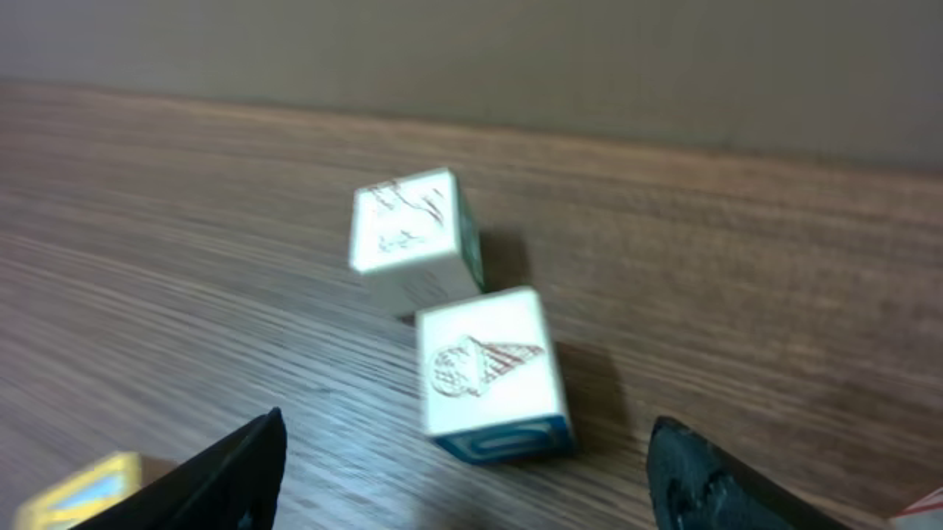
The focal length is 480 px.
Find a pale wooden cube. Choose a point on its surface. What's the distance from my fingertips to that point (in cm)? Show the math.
Where the fingertips would meet: pixel (465, 439), depth ≈ 9.5 cm
Pale wooden cube: pixel (495, 412), depth ≈ 9.9 cm
Forward = object depth − fingertip depth = 9.9 − 9.5 = 0.4 cm
Right of the fingertips ≈ 0.6 cm
Down from the fingertips ≈ -0.4 cm
Distance = √(forward² + right² + down²) = √(0.4² + 0.6² + (-0.4)²) = 0.8 cm
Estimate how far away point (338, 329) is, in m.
0.16
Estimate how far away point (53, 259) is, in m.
0.22
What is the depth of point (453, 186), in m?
0.13
